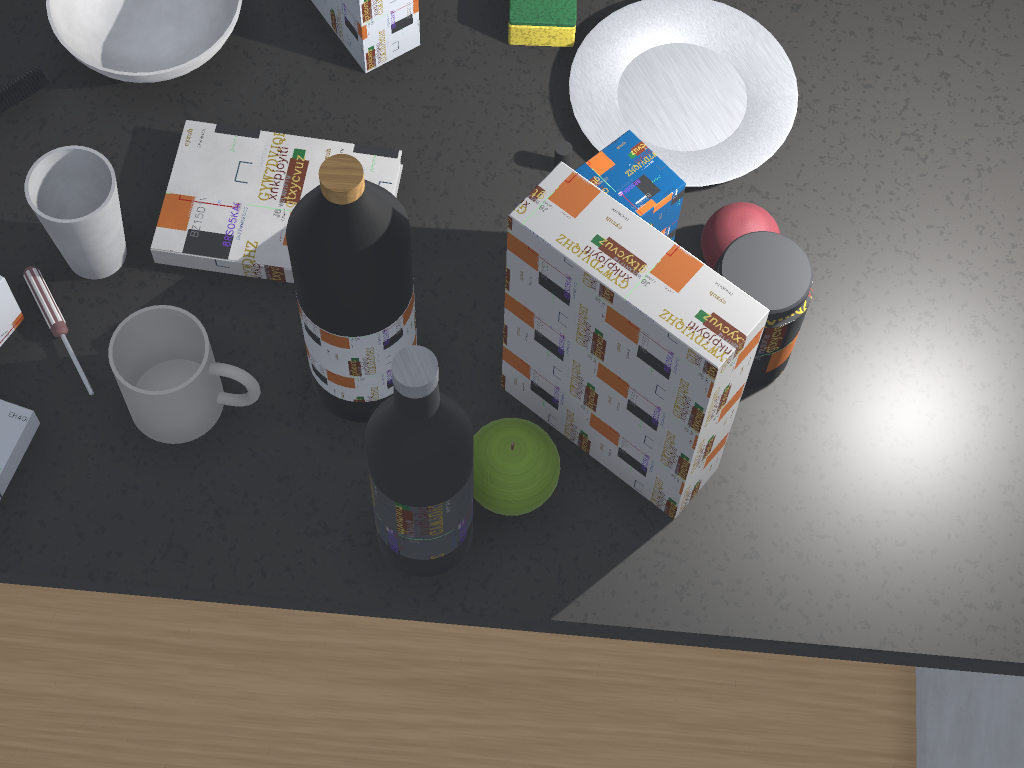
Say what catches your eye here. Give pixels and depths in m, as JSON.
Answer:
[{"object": "plate", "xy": [686, 87], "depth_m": 1.592}, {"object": "book", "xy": [247, 196], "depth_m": 1.511}]

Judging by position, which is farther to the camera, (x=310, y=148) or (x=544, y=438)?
(x=310, y=148)

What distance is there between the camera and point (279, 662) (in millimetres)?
2152

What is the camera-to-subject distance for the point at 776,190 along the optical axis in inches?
61.15

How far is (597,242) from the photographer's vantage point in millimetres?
1207

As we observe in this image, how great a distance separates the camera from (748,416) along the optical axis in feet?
4.789

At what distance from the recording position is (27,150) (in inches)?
61.16

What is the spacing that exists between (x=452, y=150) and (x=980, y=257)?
0.467 m

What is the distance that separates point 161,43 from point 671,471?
2.054 ft

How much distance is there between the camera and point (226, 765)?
2.097 m

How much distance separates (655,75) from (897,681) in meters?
0.915

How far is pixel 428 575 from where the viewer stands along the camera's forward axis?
1.392 metres

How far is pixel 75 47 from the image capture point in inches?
61.49

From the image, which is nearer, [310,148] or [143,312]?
[143,312]

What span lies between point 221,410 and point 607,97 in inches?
17.49

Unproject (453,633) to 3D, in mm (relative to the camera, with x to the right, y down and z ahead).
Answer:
(-71, 305, 2172)

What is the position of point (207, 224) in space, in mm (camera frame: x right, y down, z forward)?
(-257, -134, 1499)

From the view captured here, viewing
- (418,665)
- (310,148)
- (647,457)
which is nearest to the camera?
(647,457)
